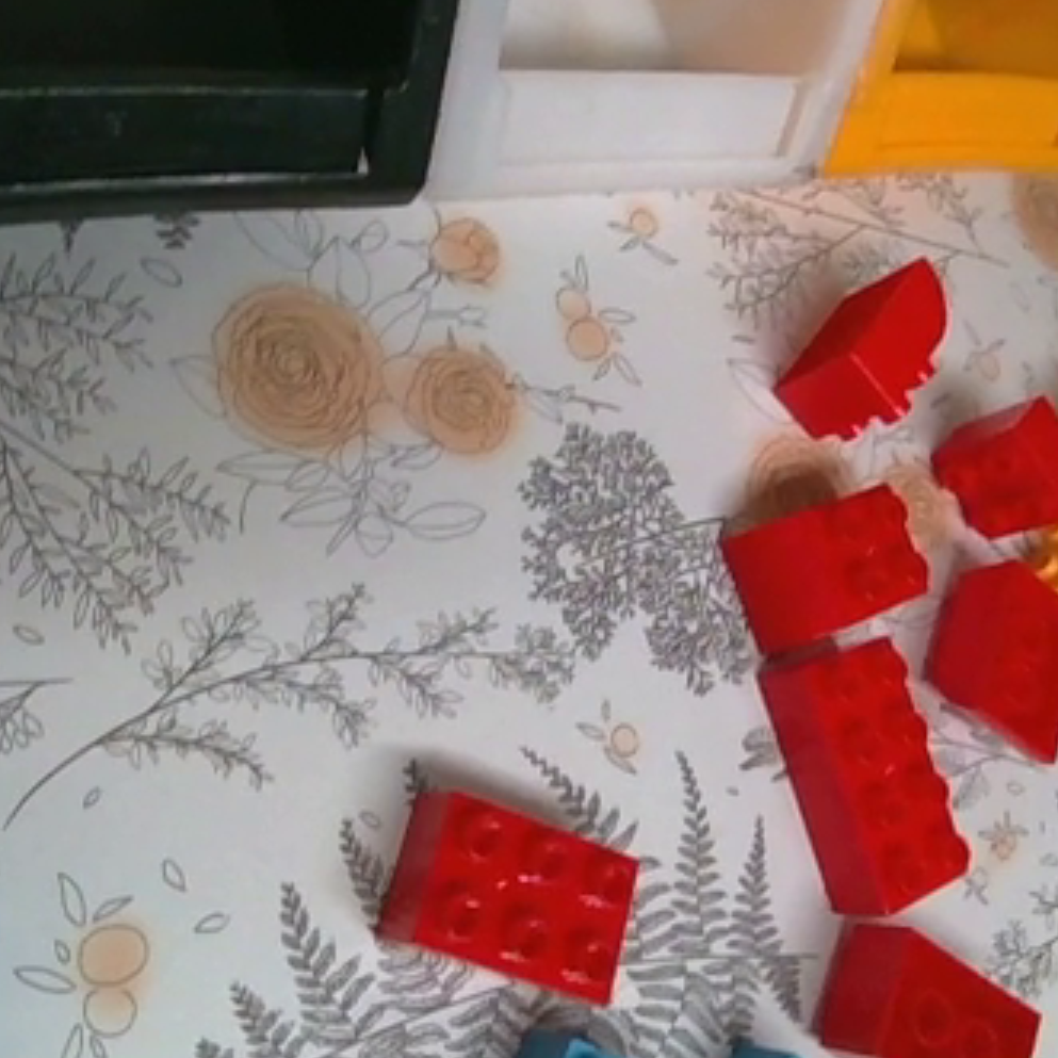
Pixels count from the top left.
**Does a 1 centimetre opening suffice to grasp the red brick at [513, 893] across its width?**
no

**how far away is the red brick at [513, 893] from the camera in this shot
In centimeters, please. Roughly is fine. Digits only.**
25

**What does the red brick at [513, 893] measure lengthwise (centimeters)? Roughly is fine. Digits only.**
5

